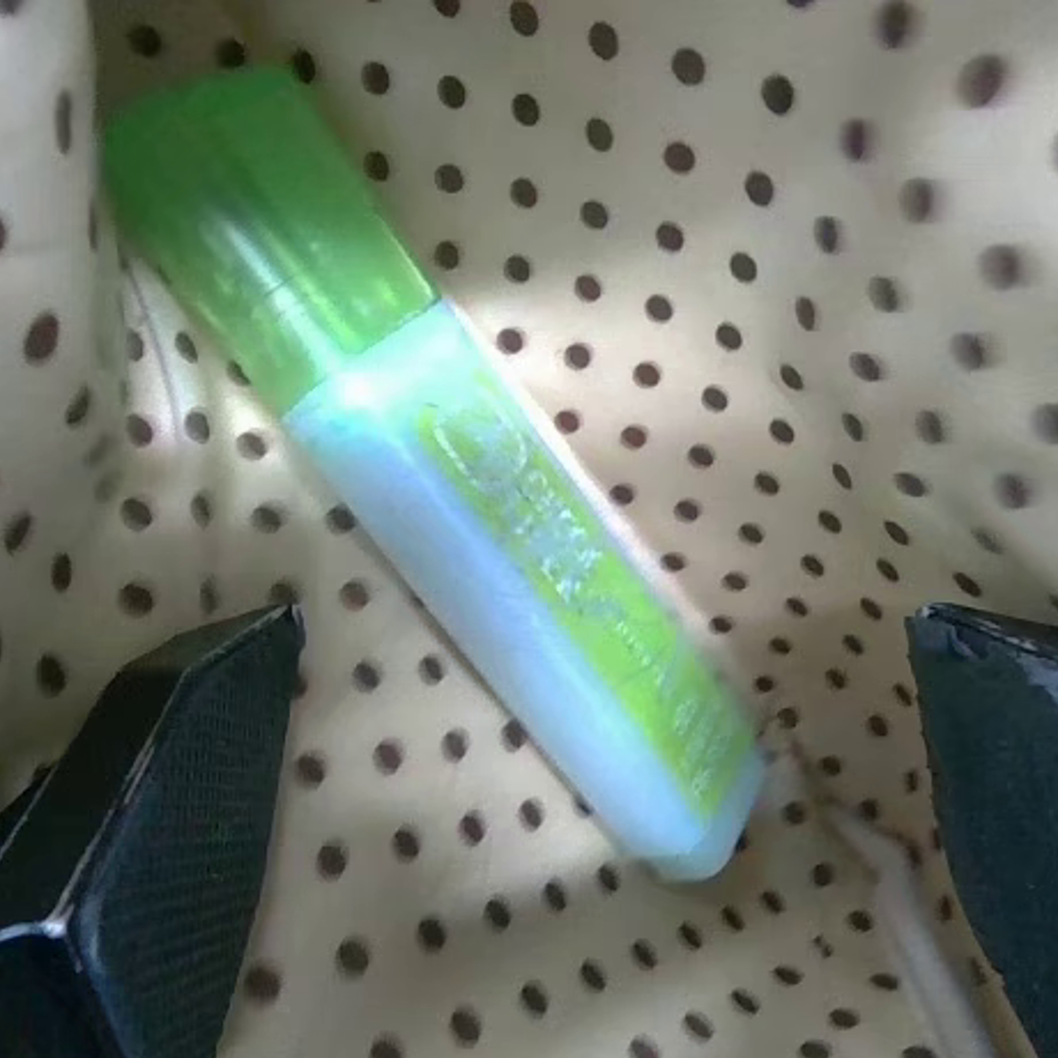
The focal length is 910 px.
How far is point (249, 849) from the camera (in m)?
0.082
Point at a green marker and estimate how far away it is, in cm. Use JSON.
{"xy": [440, 470], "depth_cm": 10.1}
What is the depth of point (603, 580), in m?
0.111
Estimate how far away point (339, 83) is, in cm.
9.2
